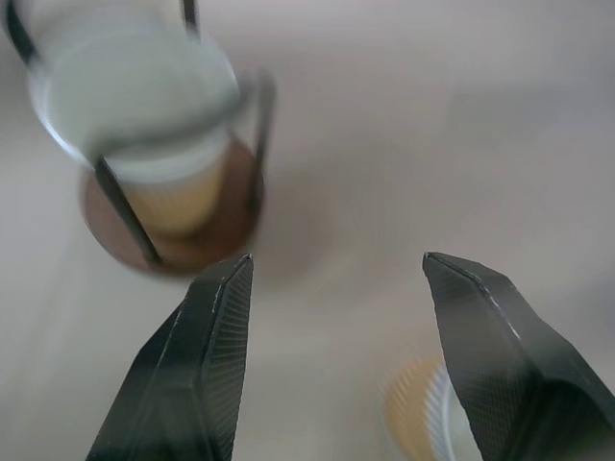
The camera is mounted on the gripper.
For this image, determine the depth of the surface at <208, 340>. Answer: ~64 mm
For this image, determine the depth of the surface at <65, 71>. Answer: ~139 mm
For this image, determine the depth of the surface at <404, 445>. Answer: ~188 mm
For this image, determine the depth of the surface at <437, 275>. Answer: ~93 mm
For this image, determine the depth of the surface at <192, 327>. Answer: ~66 mm
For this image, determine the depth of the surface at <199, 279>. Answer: ~78 mm
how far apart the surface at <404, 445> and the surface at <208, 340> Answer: ~167 mm
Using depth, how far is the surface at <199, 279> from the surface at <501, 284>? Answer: ~61 mm
